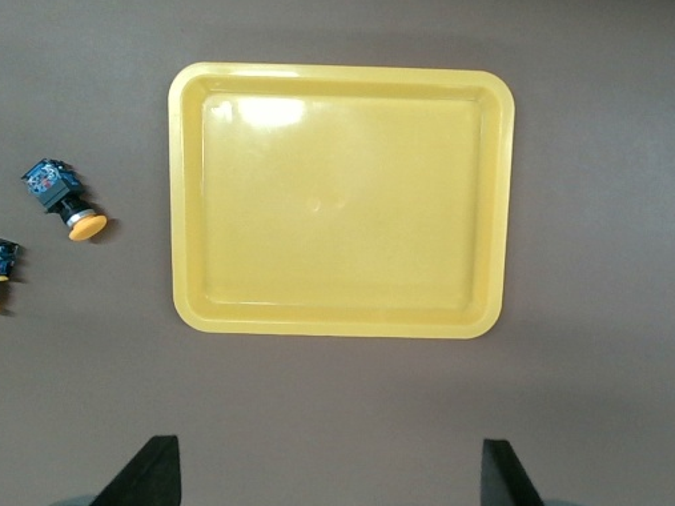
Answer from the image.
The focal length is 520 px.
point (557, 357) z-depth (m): 0.54
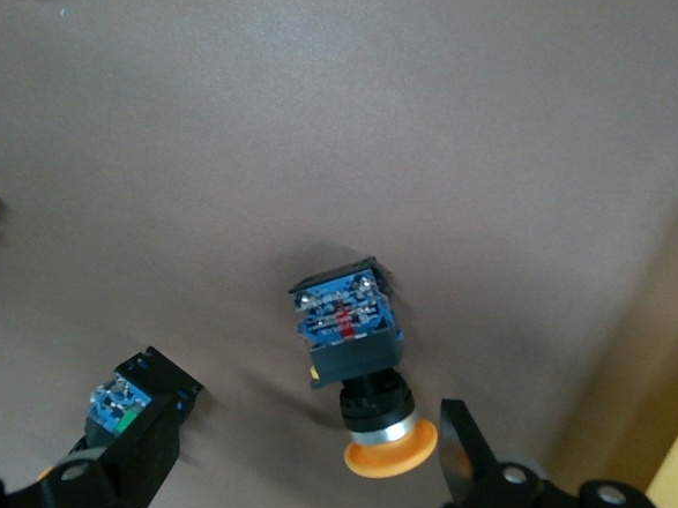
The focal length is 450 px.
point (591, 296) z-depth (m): 0.18
